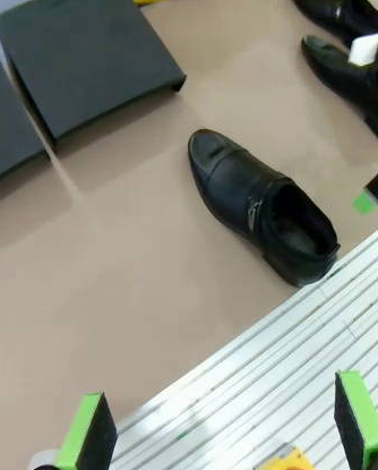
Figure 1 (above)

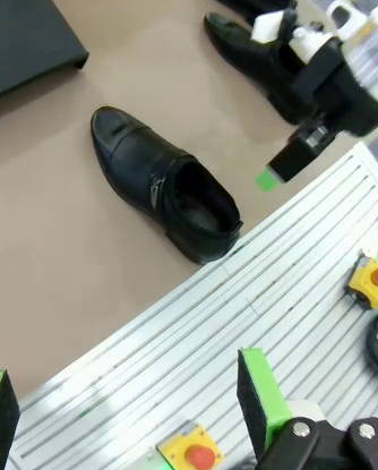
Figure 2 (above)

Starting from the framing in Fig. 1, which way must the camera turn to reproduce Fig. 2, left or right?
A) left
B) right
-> B)
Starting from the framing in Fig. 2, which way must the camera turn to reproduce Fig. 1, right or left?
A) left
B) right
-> A)
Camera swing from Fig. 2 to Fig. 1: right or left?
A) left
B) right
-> A)
